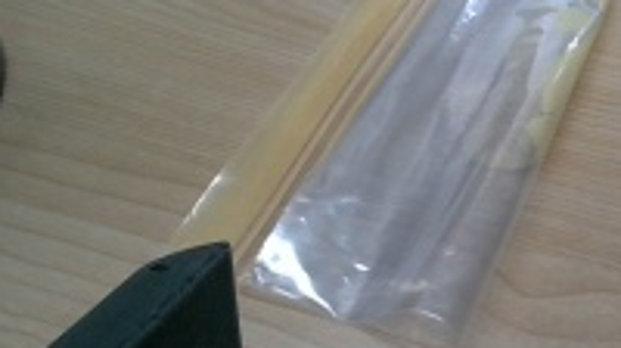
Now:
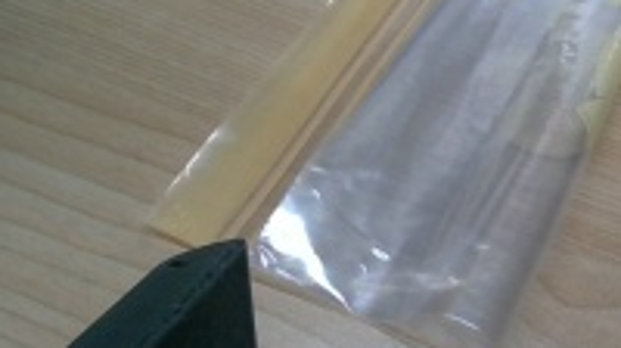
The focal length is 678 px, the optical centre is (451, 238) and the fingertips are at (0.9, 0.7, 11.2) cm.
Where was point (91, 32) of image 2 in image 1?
[111, 104]
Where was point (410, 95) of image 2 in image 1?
[383, 129]
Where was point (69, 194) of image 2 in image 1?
[98, 241]
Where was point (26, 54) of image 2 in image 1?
[57, 128]
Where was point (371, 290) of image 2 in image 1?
[352, 298]
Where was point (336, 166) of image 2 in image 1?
[320, 195]
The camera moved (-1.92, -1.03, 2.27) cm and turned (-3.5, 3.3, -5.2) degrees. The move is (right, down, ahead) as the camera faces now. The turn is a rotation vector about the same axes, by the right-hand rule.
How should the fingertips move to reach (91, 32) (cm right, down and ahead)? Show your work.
Same point in image 1: (111, 104)
Lens distortion: small
Corrected for the turn = (111, 104) rotated by (3.5, -3.3, 5.2) degrees = (71, 22)
Disparity in x = 71 - 91 = -20 px
Pixels from centre = 71 - 451 = -380 px
Depth = (focal length * move right - pixels from centre * move ahead) / disparity = (678 * (-1.92) - (-380) * 2.27) / (-20) = (-1301.76 - (-862.6)) / (-20) = -439.16 / (-20) = 22.0 cm
Right of the camera: about -11.9 cm
Down from the camera: about -6.7 cm
Offset = (right, down, depth) - fingertips = (-11.9, -6.7, 22.0) - (0.9, 0.7, 11.2) = (-12.8, -7.4, 10.8) cm
Between the fingers? no
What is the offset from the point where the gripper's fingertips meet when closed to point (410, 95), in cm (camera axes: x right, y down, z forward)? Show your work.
Same point in image 1: (383, 129)
Lens distortion: small
Corrected for the turn = (383, 129) rotated by (3.5, -3.3, 5.2) degrees = (355, 77)
Disparity in x = 355 - 410 = -55 px
Pixels from centre = 355 - 451 = -96 px
Depth = (focal length * move right - pixels from centre * move ahead) / disparity = (678 * (-1.92) - (-96) * 2.27) / (-55) = (-1301.76 - (-217.92)) / (-55) = -1083.84 / (-55) = 19.7 cm
Right of the camera = (x - centre x) * depth / focal length = (410 - 451) * 19.7 / 678 = -1.2 cm
Down from the camera = (y - centre y) * depth / focal length = (95 - 238) * 19.7 / 678 = -4.2 cm
Offset = (right, down, depth) - fingertips = (-1.2, -4.2, 19.7) - (0.9, 0.7, 11.2) = (-2.1, -4.9, 8.5) cm
Between the fingers? no
